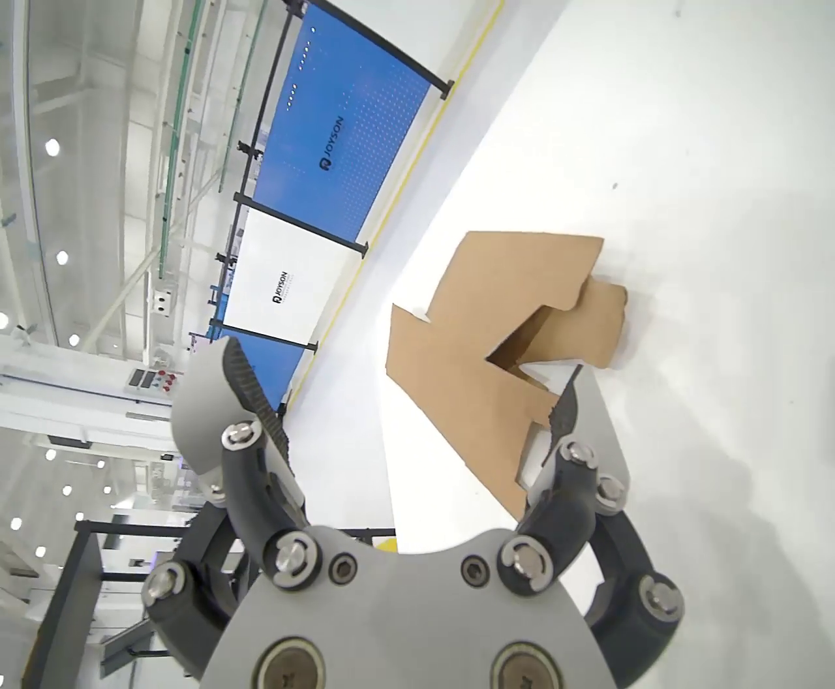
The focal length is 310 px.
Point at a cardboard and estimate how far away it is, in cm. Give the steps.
Position in the image: (514, 300)
Edges: (443, 436), (558, 235)
Apparent size = sqrt((558 - 443)^2 + (436 - 235)^2) = 232 px
Actual size: about 16.0 cm
Distance from the camera = focal length * actual size / apparent size = 310 * 16.0 / 232 = 21.4 cm
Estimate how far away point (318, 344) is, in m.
3.411
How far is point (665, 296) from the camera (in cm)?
13.7
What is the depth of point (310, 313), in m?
3.176
